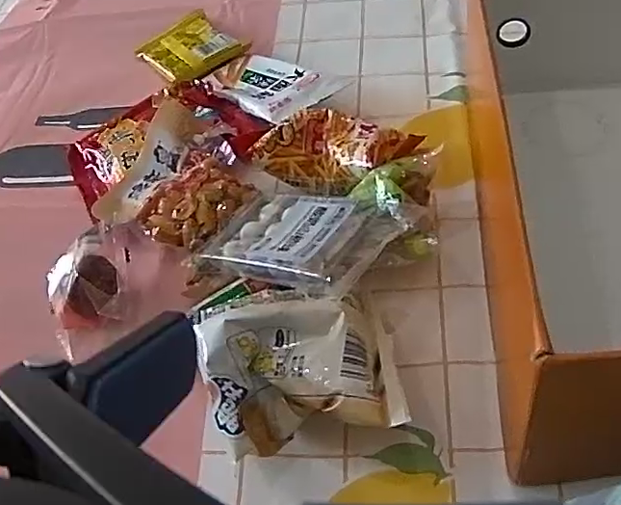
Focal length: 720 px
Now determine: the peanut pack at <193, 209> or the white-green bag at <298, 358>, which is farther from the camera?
peanut pack
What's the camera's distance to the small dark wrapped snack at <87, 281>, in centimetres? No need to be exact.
38
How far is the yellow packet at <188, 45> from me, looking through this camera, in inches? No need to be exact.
22
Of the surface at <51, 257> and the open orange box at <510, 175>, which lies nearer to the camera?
open orange box at <510, 175>
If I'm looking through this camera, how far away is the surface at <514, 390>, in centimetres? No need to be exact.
29
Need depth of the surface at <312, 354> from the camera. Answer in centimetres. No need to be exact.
32
